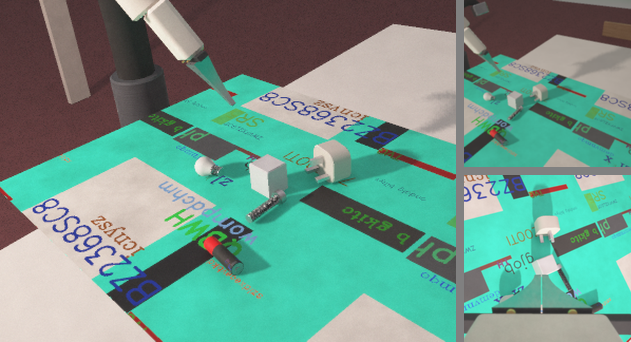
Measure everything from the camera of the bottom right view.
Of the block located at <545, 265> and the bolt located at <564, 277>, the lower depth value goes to the block.
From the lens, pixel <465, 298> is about 189 mm away.
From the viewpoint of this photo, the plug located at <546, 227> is 220 mm away.
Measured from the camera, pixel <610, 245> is 320 mm away.
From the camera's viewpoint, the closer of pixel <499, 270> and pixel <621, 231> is pixel <499, 270>.
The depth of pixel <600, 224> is 320 mm.
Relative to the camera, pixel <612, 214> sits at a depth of 343 mm.
